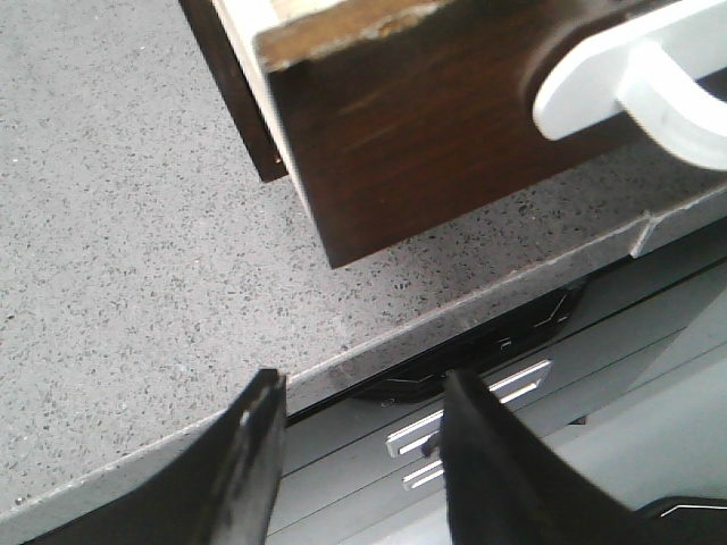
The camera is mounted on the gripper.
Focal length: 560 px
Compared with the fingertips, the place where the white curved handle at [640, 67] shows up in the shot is higher.
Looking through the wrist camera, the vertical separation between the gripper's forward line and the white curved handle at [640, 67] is 6.6 centimeters up.
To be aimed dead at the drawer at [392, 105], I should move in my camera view up.
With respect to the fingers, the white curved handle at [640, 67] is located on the right.
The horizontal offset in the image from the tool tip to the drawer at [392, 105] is 0.6 centimeters to the right.
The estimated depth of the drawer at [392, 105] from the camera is 10.8 centimeters.
